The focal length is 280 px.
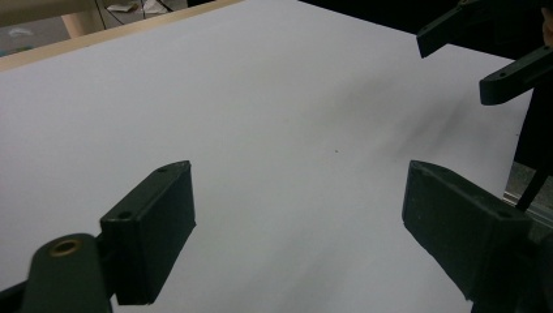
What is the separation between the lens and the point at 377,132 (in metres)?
0.30

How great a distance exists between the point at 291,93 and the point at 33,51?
1.294 feet

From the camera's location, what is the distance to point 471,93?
38.0 centimetres

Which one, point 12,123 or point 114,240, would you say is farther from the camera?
point 12,123

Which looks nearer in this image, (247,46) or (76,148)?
(76,148)

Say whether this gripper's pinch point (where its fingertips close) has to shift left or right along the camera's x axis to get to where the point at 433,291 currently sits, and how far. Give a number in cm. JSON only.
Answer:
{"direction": "right", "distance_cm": 9.1}

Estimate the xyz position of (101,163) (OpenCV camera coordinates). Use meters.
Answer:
(-0.144, 0.006, 0.232)

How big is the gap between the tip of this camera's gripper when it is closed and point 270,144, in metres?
0.16

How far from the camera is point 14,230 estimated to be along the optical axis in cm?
18.3

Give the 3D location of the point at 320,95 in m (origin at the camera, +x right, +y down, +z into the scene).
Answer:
(0.053, -0.073, 0.342)

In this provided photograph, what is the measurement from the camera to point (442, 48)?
45.8cm

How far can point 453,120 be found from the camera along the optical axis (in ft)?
1.07

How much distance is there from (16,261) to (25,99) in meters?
0.20

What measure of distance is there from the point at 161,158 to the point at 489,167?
0.31 meters

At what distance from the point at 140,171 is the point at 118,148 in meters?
0.04

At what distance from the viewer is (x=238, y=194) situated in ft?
0.73

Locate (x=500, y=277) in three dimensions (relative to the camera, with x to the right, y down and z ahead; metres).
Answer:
(0.053, 0.029, 0.067)

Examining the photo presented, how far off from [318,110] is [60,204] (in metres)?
0.25

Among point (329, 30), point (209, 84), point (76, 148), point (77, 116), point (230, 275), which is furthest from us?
point (329, 30)

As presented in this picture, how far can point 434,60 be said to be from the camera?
43.4cm

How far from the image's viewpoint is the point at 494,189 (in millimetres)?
251

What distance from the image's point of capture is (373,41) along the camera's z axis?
46.8cm

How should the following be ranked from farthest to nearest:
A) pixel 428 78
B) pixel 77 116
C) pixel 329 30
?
pixel 329 30 → pixel 428 78 → pixel 77 116

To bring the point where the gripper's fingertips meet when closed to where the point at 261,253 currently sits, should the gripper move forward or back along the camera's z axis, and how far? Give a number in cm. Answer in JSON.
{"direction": "forward", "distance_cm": 7.4}

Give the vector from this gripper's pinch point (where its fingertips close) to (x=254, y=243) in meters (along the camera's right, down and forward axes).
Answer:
(-0.024, 0.051, 0.079)

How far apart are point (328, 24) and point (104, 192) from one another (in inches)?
18.05

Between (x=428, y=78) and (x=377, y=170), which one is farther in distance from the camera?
(x=428, y=78)
